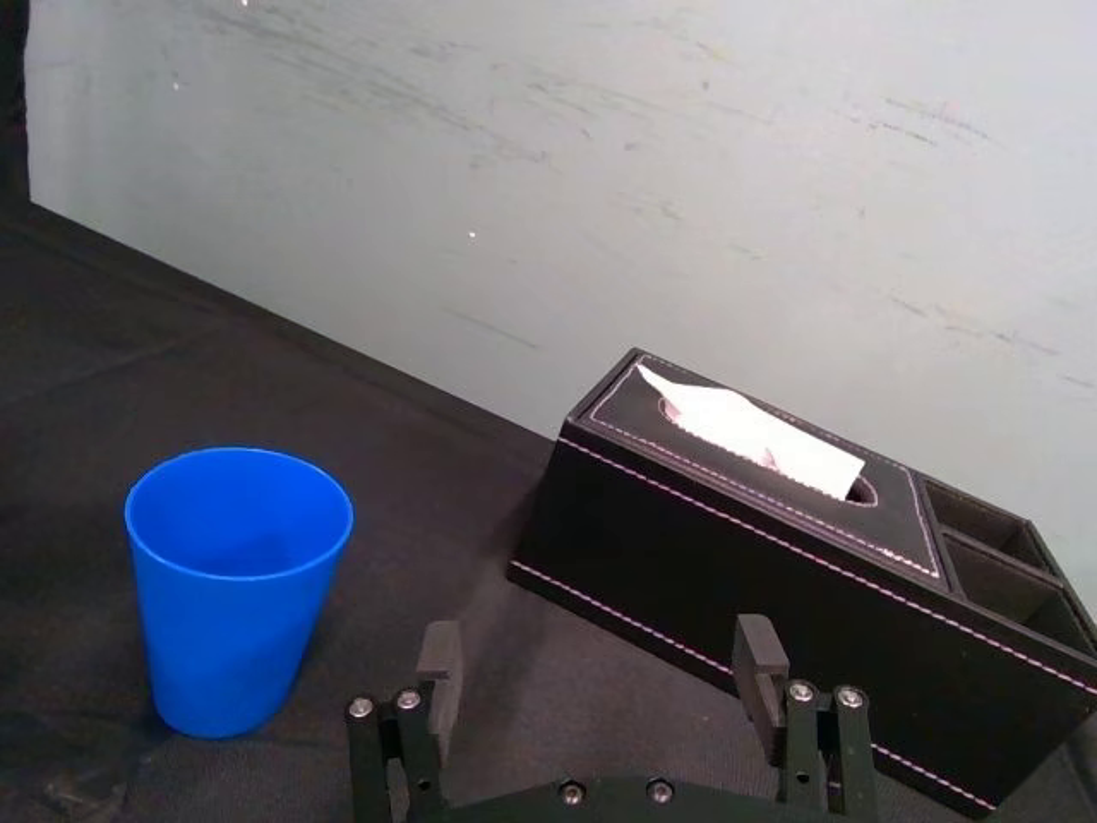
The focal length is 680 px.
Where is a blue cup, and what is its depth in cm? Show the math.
Location: (237, 530)
Endpoints: (228, 448), (270, 715)
Apparent size = sqrt((270 - 228)^2 + (715 - 448)^2) = 270 px
True size ≈ 9.3 cm
Depth = focal length * true size / apparent size = 680 * 9.3 / 270 = 23.4 cm
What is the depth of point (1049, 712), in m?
0.27
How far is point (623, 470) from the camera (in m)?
0.29
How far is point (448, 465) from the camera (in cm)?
40.5
